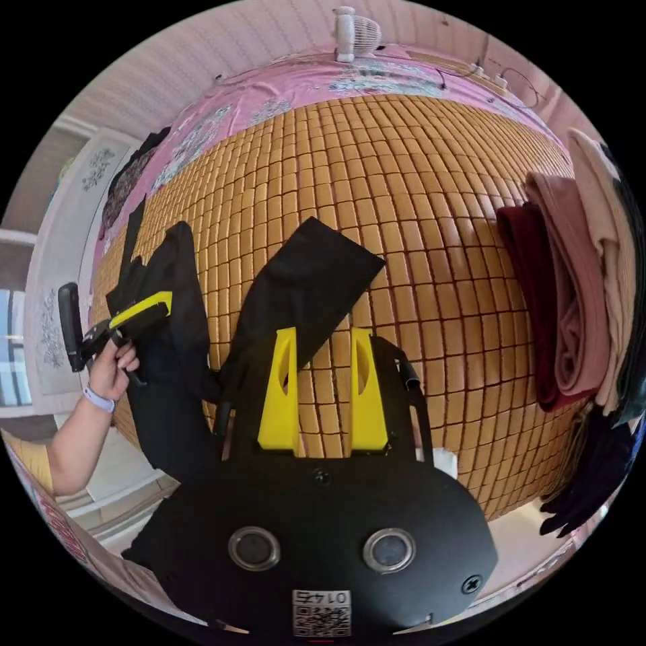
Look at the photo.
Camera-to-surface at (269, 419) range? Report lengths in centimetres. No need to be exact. approx. 7 cm
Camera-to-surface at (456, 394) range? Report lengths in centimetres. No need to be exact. approx. 19 cm
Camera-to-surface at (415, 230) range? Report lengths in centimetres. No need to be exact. approx. 20 cm
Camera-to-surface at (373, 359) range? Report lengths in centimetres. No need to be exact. approx. 9 cm
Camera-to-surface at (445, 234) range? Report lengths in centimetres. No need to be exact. approx. 19 cm
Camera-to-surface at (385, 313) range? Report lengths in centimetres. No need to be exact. approx. 21 cm
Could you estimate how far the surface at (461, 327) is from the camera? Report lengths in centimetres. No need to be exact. approx. 19 cm
